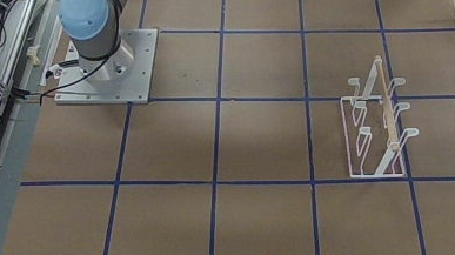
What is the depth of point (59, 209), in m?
1.03
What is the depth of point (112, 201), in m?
1.04
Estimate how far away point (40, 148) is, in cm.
111.0
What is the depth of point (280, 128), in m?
1.14
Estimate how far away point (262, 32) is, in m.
1.29
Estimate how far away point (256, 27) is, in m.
1.30
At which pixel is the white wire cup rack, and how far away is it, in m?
(375, 138), 1.112 m
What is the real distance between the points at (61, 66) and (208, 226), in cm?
62.6
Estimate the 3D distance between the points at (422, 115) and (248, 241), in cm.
56.3
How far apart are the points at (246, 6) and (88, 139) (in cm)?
60.9
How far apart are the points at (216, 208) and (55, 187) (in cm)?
39.9
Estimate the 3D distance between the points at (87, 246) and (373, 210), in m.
0.66
